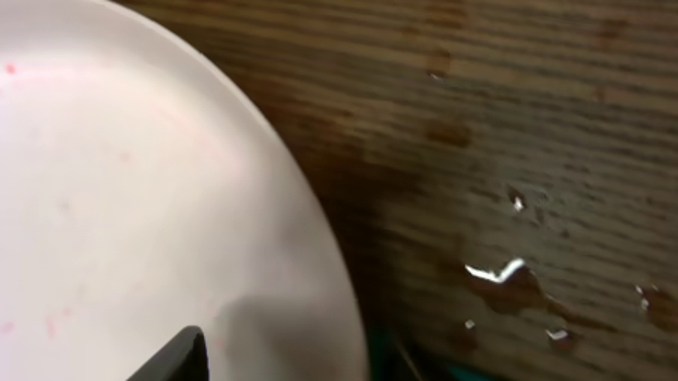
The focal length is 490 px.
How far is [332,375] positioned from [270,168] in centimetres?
5.4

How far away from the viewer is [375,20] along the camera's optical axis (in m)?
0.136

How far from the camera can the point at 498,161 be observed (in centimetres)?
12.8

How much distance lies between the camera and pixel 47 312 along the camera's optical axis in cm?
12.8

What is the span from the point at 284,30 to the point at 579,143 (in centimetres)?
8.4

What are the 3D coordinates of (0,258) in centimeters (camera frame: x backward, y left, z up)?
(-13.1, 9.7, -2.0)

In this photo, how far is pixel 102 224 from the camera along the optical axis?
0.128 m

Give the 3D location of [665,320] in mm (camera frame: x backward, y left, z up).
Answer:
(-119, -74, -30)

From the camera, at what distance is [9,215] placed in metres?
0.131

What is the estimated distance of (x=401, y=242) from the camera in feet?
0.424

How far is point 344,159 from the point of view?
134mm

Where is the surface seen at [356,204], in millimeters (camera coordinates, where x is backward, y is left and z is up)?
(-132, -4, -4)

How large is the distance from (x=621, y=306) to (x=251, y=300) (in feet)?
0.290

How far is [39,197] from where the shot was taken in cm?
13.1

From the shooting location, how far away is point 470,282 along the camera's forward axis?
0.126 meters

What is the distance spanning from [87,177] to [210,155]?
37 millimetres

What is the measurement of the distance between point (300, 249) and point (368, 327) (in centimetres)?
2.7
